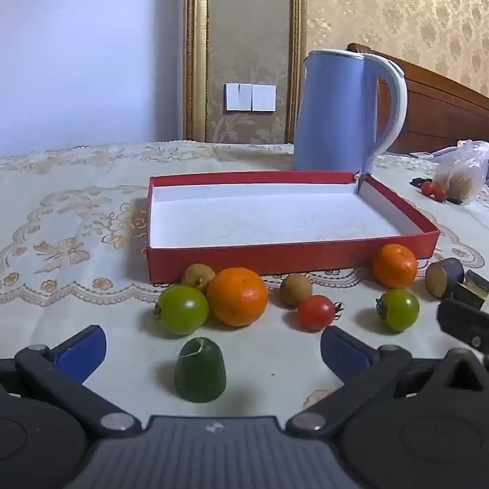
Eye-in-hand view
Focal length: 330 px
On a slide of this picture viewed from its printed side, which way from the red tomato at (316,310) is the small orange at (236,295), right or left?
Left
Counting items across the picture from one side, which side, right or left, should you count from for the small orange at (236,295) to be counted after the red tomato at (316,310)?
Right
